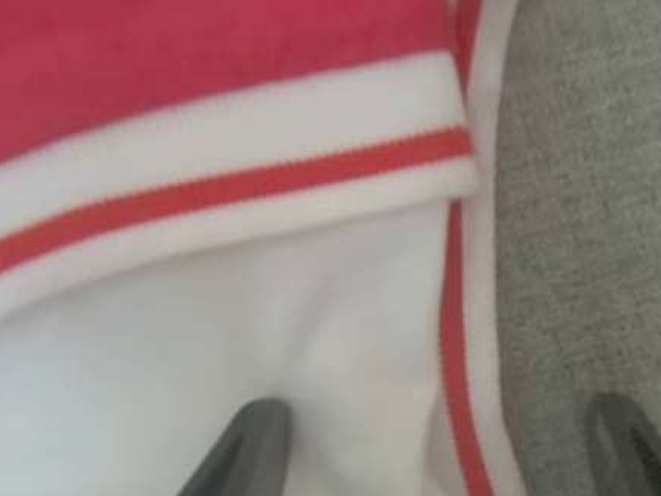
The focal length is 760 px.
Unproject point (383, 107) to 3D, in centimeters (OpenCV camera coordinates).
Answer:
(0.7, -1.7, 9.9)

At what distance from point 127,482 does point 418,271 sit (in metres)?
0.051

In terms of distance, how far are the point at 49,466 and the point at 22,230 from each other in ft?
0.109

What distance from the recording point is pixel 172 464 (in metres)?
0.107

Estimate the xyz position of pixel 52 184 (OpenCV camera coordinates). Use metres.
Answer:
(-0.034, -0.007, 0.105)

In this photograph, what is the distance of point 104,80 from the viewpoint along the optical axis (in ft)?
0.346

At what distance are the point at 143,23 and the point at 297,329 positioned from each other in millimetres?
43

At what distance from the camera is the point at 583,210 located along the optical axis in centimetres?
10.0

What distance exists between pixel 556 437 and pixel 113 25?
7.8 cm

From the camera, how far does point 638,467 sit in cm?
8.1

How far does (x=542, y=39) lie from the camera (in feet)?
0.350

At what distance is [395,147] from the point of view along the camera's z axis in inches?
3.90

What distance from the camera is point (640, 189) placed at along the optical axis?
0.325 ft

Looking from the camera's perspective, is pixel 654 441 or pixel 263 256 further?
pixel 263 256

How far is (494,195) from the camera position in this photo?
10.4cm

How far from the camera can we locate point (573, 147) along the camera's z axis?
10.2cm

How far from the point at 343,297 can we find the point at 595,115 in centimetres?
4.2

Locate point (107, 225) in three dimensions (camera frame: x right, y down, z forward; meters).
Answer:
(-0.028, -0.002, 0.105)

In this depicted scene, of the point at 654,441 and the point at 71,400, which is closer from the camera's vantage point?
the point at 654,441

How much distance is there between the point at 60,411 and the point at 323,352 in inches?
1.53
